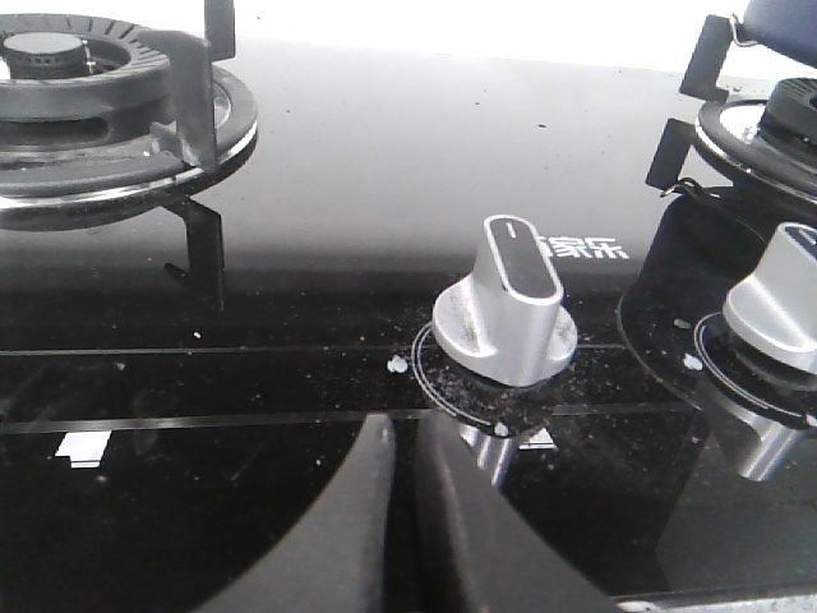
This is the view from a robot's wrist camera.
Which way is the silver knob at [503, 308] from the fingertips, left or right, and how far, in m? It comes to 0.026 metres to the right.
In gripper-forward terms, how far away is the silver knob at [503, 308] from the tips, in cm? Still 5.5 centimetres.
